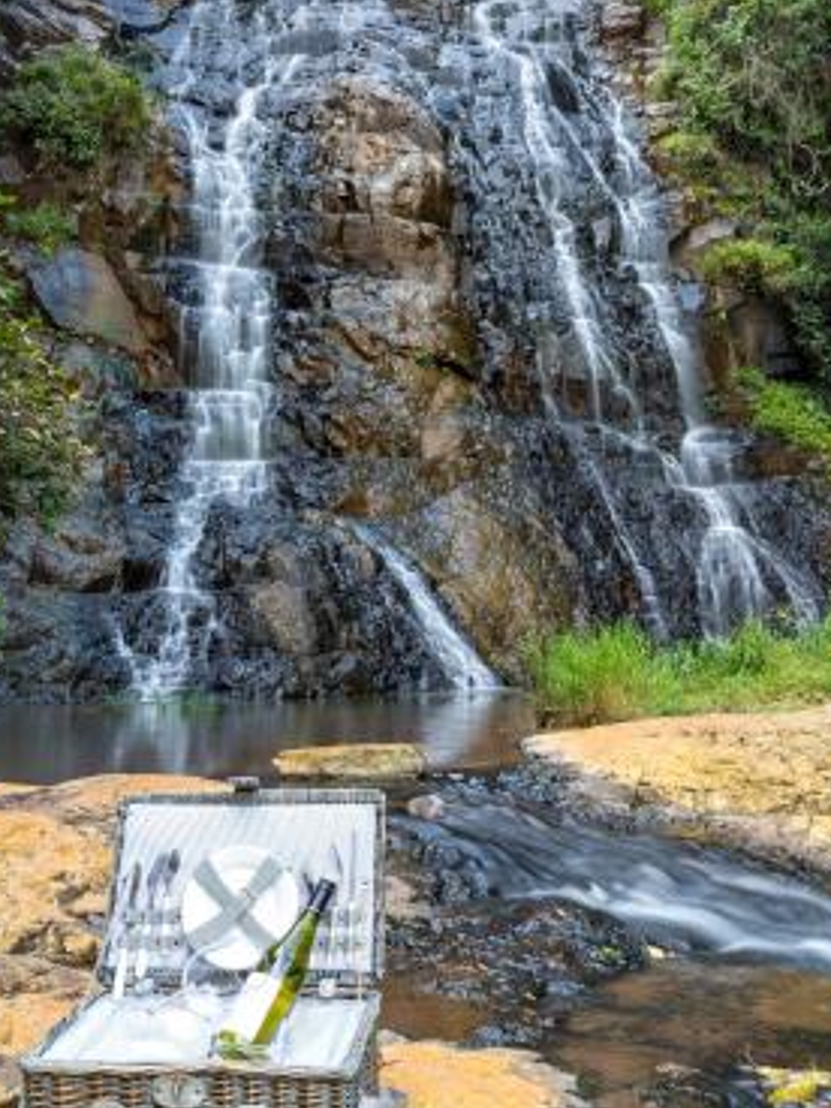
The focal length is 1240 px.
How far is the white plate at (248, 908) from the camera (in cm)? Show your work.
Opposite edges: (240, 845), (240, 973)
Physical size ≈ 31.4 cm
Size in the image = 973 - 845 = 128 px
Depth = focal length · physical size / size in the image = 1240 · 31.4 / 128 = 304.2 cm
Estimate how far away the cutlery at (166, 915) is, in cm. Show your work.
Opposite edges: (167, 850), (165, 981)
Physical size ≈ 33.5 cm
Size in the image = √((167 - 165)² + (981 - 850)²) = 131 px
Depth = focal length · physical size / size in the image = 1240 · 33.5 / 131 = 317.1 cm
